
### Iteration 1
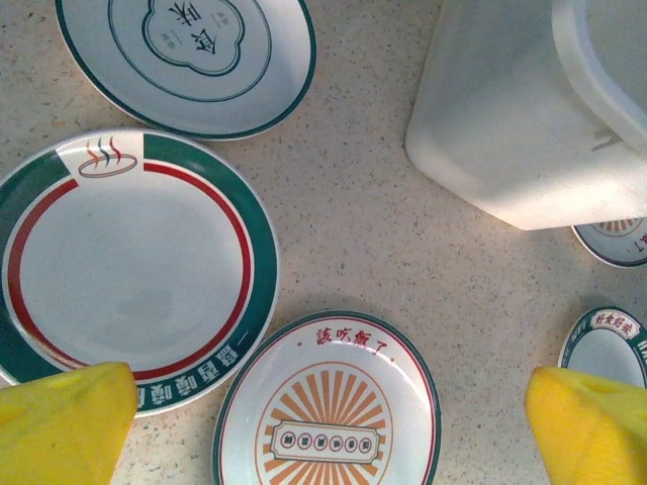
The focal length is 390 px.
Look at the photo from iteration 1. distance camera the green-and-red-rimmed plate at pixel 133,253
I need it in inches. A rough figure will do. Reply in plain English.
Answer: Its depth is about 10 in.
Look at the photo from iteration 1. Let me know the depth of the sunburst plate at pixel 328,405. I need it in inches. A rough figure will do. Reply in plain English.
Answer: Its depth is about 12 in.

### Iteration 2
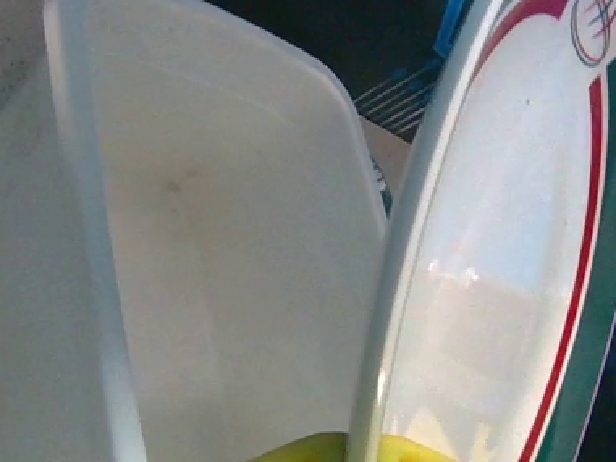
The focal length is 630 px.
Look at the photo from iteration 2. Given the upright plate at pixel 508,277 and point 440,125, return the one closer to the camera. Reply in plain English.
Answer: Point 440,125 is nearer.

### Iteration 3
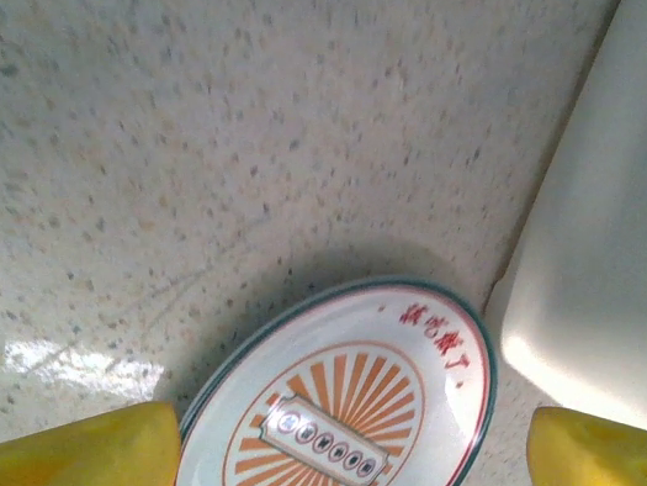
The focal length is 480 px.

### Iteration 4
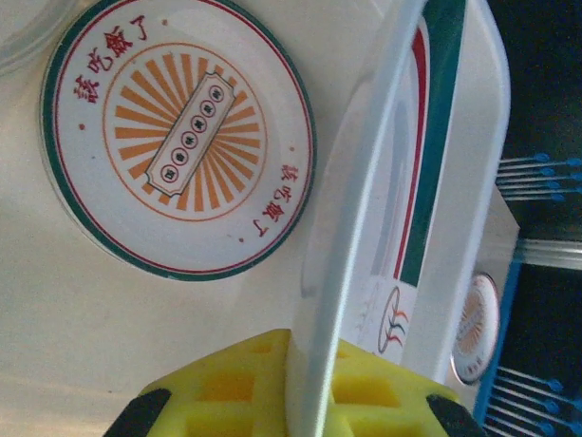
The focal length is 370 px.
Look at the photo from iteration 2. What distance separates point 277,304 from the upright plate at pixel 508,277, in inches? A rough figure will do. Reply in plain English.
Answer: It comes to 13 in.
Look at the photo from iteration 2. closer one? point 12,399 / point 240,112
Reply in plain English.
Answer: point 12,399
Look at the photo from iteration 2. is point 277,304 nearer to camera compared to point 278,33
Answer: Yes.
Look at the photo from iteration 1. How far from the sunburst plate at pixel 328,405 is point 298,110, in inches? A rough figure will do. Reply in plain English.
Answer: Roughly 9 in in a straight line.
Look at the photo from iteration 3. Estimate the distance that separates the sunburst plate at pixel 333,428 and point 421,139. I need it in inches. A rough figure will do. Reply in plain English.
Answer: 6 in or so.
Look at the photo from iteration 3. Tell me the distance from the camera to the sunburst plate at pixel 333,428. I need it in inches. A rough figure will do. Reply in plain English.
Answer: 9 in from the camera.
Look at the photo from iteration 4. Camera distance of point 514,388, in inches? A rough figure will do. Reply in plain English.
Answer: I'd estimate 27 in.
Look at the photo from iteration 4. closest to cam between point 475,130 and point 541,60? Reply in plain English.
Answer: Should be point 475,130.
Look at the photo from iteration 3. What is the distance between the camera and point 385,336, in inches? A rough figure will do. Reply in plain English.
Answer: Looks like 9 in.
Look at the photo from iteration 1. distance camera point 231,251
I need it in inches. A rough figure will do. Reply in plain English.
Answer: Around 11 in.
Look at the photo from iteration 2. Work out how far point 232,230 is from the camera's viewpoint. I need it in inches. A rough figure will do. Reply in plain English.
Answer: 20 in.
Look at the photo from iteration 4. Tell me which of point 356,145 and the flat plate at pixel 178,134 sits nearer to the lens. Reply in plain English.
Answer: Pretty sure it's point 356,145.
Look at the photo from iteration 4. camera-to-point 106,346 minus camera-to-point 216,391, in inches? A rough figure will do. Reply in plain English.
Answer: By about 7 in.
